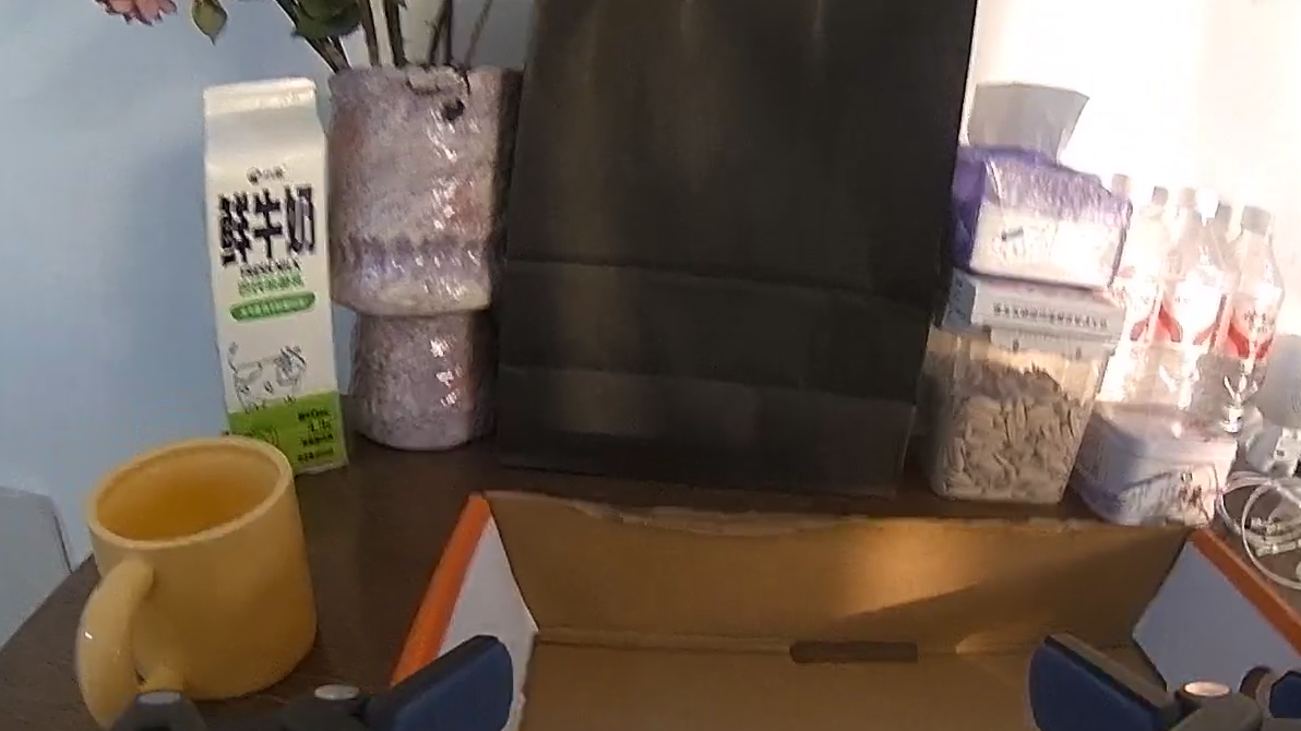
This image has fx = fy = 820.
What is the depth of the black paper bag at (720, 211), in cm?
47.4
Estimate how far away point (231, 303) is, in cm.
37.6
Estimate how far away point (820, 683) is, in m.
0.34
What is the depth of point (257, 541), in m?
0.26
